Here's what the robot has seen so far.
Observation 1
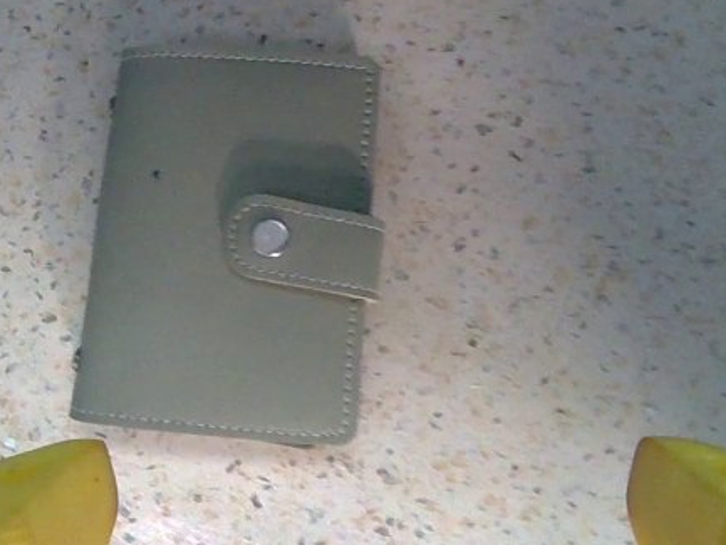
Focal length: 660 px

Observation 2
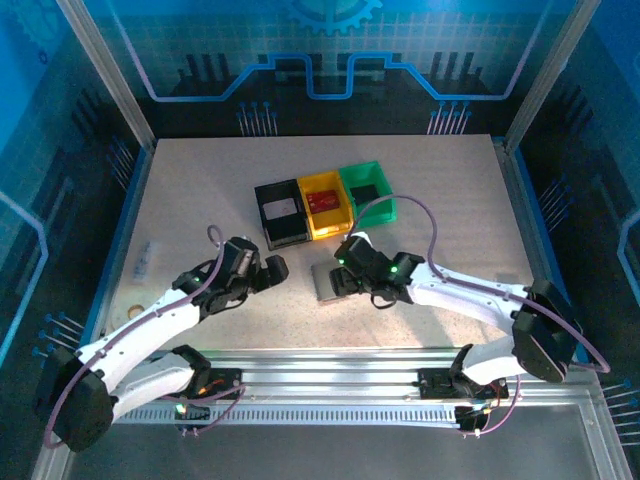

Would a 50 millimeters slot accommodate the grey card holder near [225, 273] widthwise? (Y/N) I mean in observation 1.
N
